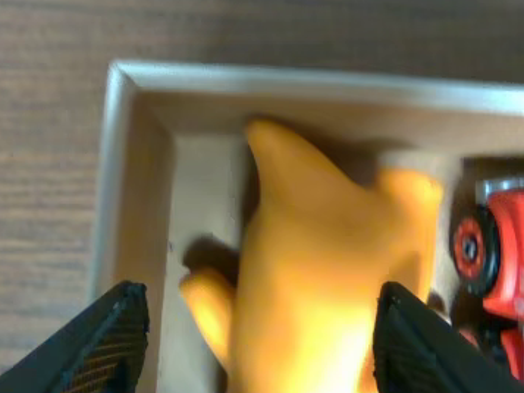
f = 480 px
pointing line of jaws within 1.5 centimetres of the orange toy near <341, 235> Answer: no
Moving forward 2.4 centimetres along where it's aimed, does the hand stay short of the orange toy near <341, 235>? Answer: yes
